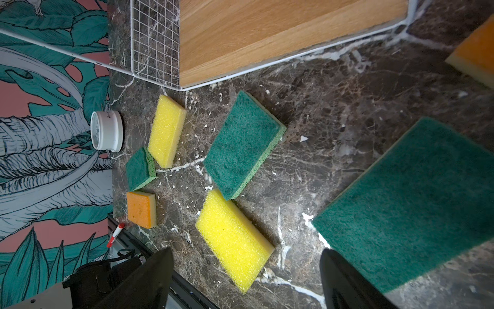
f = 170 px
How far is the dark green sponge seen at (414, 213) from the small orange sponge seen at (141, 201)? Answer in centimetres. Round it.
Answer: roughly 45 cm
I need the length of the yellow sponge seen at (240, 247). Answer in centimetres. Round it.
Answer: roughly 11 cm
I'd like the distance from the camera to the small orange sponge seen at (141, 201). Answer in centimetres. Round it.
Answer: roughly 40 cm
